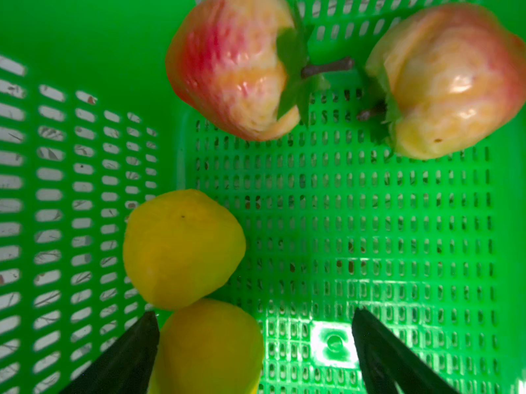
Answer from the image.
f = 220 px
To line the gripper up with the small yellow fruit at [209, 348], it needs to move 2 centimetres to the left.
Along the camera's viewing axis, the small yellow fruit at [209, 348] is 9 centimetres out.
